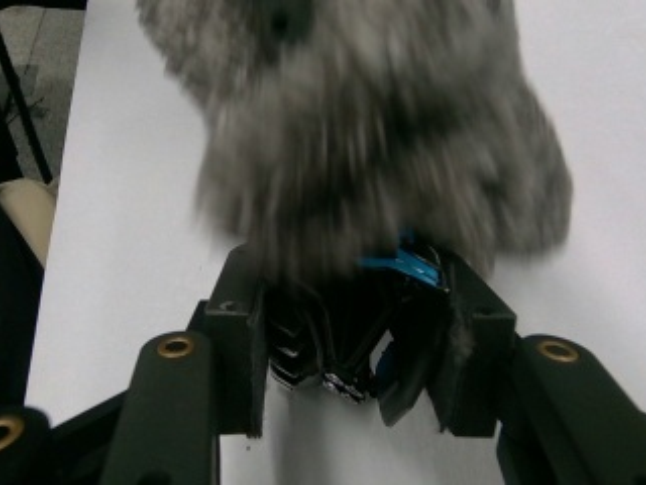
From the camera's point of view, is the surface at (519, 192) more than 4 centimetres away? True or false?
true
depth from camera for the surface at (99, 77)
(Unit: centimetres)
20.1 centimetres
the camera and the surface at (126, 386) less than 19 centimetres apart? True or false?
true
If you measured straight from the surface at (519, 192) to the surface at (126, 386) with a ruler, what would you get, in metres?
0.115 metres
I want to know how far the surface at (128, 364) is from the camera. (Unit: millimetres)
129 millimetres
